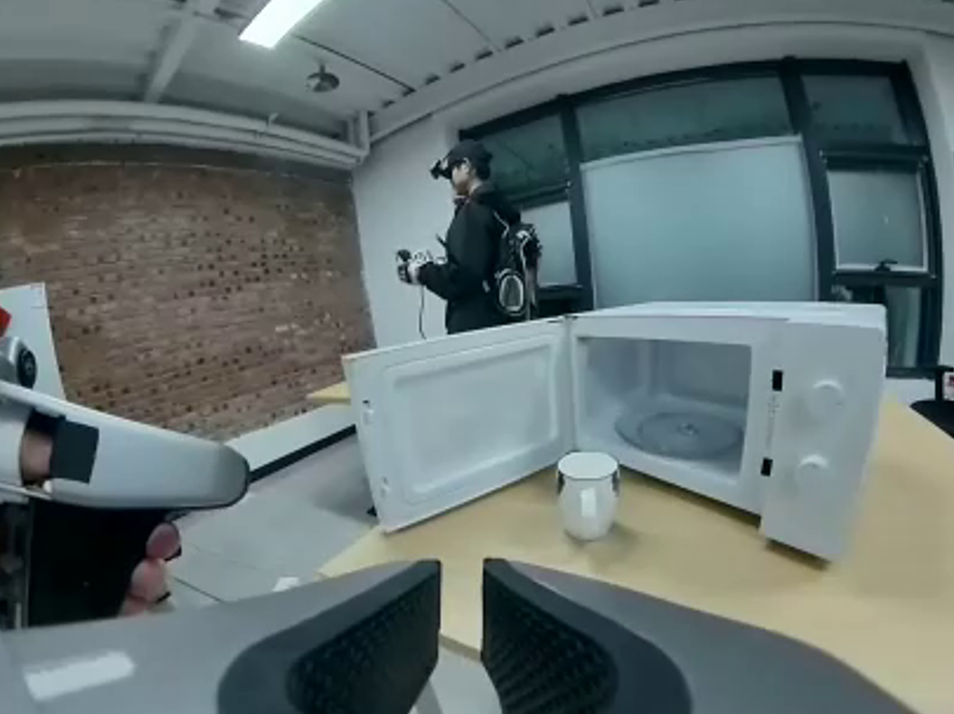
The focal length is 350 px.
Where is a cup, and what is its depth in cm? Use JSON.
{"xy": [587, 493], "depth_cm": 38.2}
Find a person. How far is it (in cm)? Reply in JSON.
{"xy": [479, 236], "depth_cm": 136.1}
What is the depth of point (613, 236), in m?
2.441
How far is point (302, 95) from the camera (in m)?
2.153
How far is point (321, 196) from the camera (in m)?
2.863
